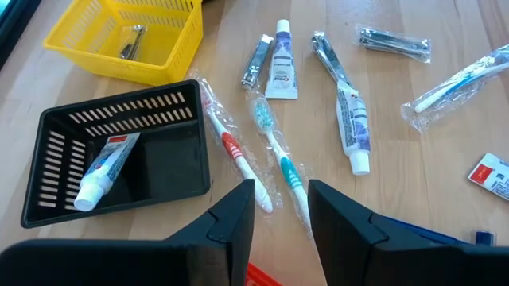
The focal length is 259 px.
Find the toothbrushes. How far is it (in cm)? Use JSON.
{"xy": [289, 171], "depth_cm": 24.9}
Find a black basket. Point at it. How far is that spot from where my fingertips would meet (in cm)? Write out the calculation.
Where the fingertips would meet: pixel (280, 190), depth: about 11.0 cm
Black basket: pixel (118, 163), depth: about 24.1 cm
Forward = object depth - fingertip depth = 24.1 - 11.0 = 13.1 cm
Right of the fingertips: about -14.0 cm
Down from the fingertips: about -0.2 cm
Total distance = sqrt(forward^2 + right^2 + down^2) = sqrt(13.1^2 + (-14.0)^2 + (-0.2)^2) = 19.2 cm
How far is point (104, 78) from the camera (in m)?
0.32
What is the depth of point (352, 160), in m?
0.24
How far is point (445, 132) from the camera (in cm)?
26.2
